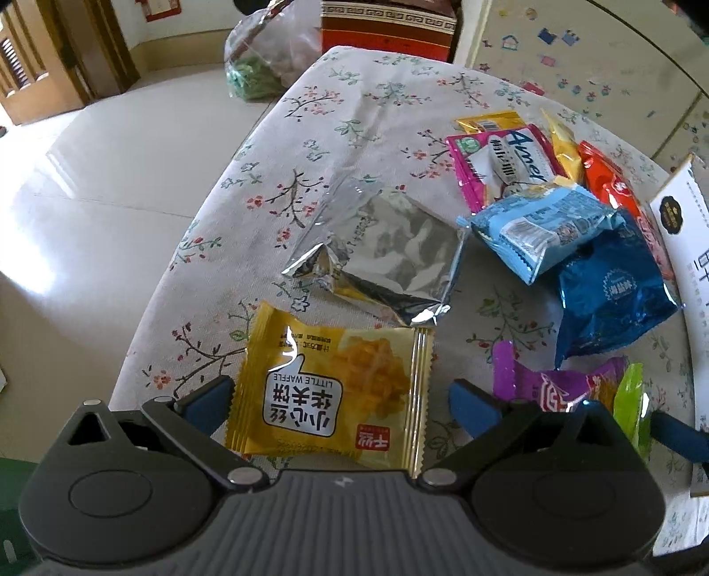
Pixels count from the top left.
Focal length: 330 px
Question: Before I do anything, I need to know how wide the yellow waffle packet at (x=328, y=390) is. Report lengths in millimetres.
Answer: About 51 millimetres across.

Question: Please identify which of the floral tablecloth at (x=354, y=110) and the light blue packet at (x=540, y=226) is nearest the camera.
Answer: I'd say the light blue packet.

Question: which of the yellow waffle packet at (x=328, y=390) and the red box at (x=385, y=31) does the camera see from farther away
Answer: The red box, it's more distant.

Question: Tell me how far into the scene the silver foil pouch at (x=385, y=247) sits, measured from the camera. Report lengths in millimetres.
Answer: The camera is 148 millimetres from the silver foil pouch at (x=385, y=247).

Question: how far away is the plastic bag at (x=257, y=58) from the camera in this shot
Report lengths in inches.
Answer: Roughly 21.9 inches from the viewpoint.

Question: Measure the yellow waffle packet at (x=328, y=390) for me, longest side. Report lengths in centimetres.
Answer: I make the yellow waffle packet at (x=328, y=390) about 7.9 centimetres.

